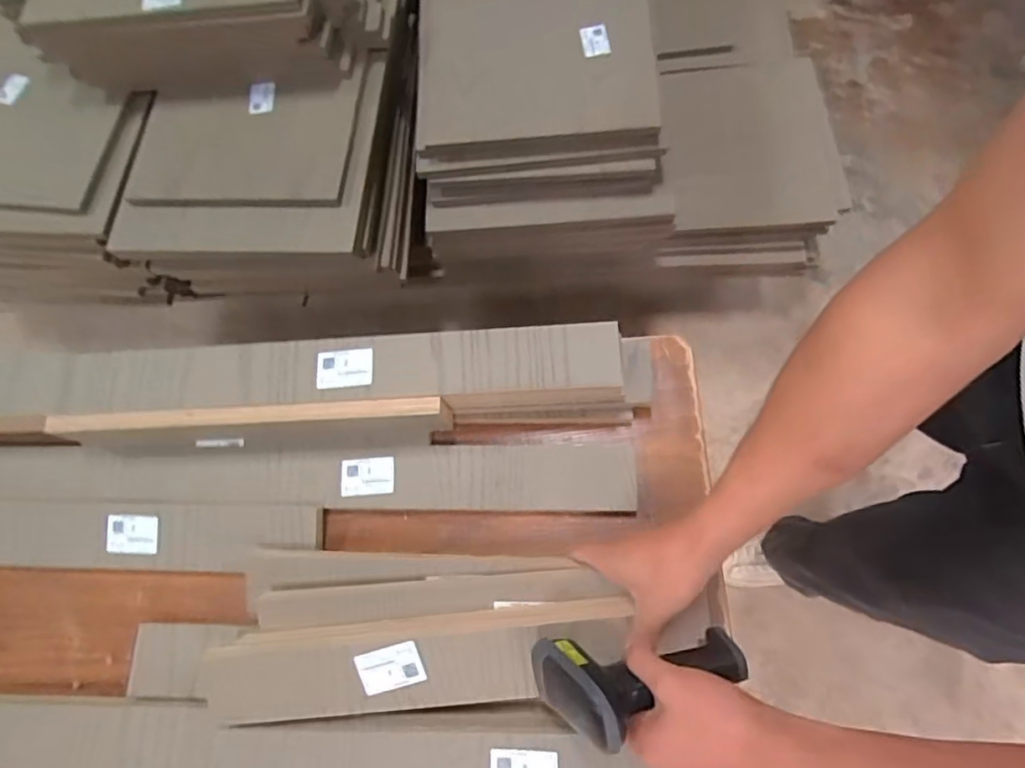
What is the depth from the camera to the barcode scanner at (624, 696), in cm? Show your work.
Opposite edges: (536, 687), (748, 672)
True size parallel to the image plane ≈ 17.1 cm
Size in the image = √((748 - 536)² + (687 - 672)²) = 213 px
Focal length ≈ 590 px
Distance from the camera = focal length × true size / size in the image = 590 × 17.1 / 213 = 47.4 cm
